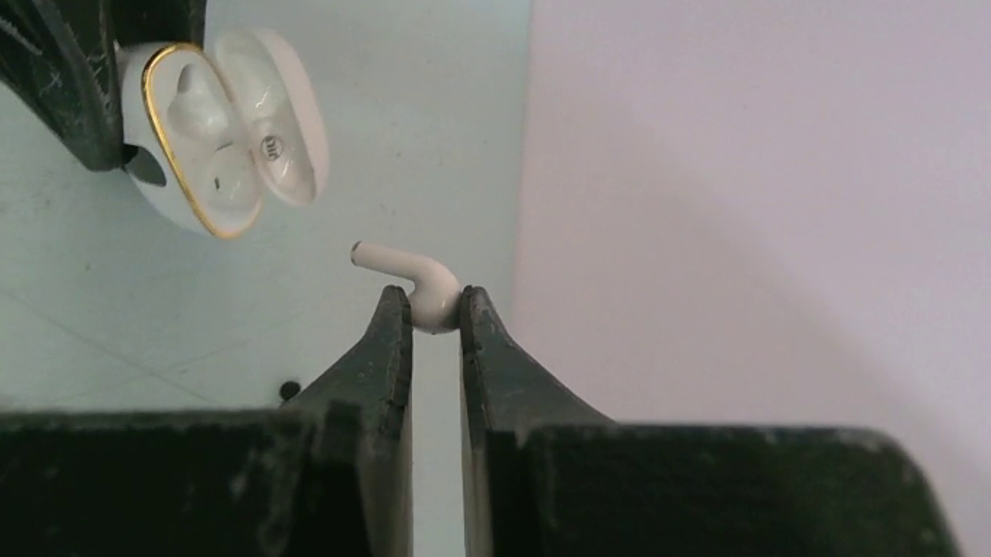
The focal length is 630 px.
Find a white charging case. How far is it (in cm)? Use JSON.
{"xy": [224, 126], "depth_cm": 16.1}
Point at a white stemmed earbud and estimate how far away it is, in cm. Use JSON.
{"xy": [437, 286], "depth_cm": 14.2}
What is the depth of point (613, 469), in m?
0.03
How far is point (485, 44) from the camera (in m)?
0.70
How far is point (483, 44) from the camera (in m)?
0.70
